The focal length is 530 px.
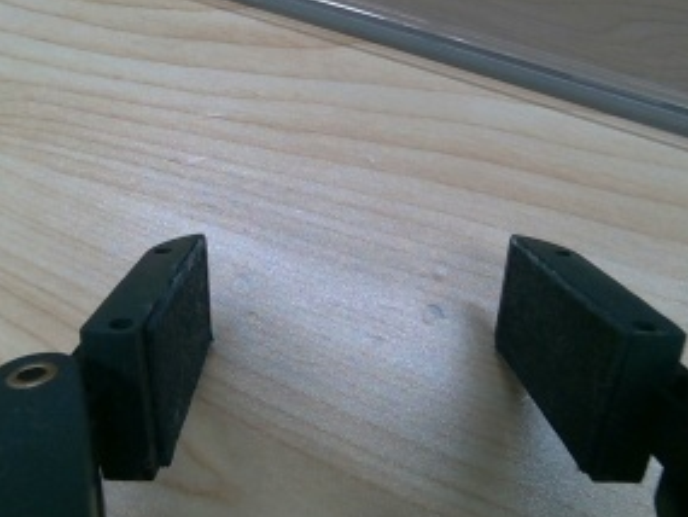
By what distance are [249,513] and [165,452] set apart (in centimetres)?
3.0

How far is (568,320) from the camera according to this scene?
0.236 ft

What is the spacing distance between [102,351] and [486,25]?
5.46 inches

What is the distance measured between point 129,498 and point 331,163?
0.083 metres

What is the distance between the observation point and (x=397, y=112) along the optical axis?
13.6 cm

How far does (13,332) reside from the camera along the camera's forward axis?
0.103 metres

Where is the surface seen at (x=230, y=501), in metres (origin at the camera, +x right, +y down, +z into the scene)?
(-0.020, 0.042, 0.090)

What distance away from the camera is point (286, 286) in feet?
0.364

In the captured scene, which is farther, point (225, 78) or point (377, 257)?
point (225, 78)

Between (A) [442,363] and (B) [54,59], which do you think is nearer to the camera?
(A) [442,363]

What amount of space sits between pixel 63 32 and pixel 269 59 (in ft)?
0.201

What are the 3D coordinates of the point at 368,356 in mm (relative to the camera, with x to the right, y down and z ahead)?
(5, 19, 105)

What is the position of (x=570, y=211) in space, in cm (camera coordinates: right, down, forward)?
(5.2, -1.1, 12.4)

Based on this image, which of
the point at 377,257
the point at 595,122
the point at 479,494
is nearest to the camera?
the point at 479,494

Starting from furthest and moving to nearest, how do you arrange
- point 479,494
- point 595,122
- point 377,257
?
1. point 595,122
2. point 377,257
3. point 479,494

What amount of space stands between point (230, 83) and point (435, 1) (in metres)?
0.067

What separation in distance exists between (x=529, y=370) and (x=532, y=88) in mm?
89

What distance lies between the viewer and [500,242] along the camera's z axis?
119 mm

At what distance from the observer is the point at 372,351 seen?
0.105m

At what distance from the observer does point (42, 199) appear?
0.118 metres

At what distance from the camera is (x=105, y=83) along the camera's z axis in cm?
13.7

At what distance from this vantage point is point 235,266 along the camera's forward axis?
112mm

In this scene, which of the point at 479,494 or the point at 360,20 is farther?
the point at 360,20
